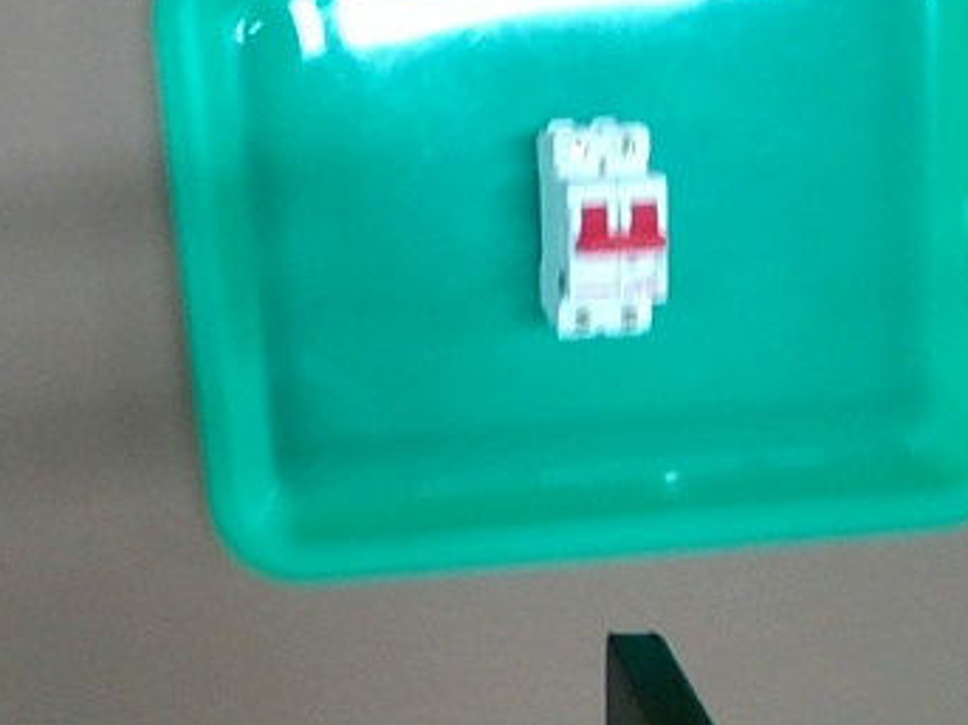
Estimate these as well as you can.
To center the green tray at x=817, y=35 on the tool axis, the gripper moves 20 cm right and 12 cm up.
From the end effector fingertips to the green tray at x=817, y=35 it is 37 cm.
